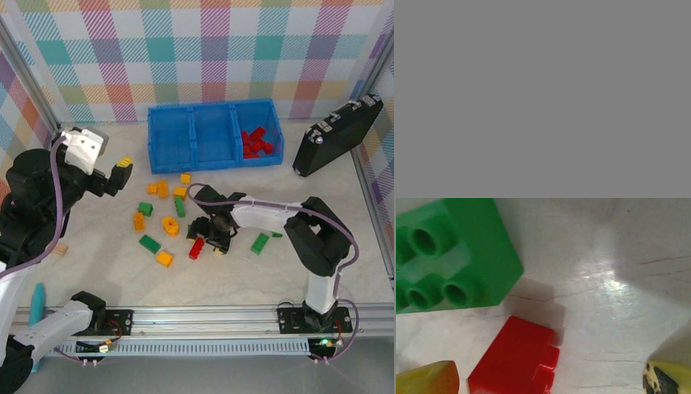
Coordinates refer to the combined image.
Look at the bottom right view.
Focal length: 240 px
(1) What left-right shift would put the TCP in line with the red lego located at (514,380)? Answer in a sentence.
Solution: The off-center distance of the red lego located at (514,380) from the gripper centerline is 0.012 m left.
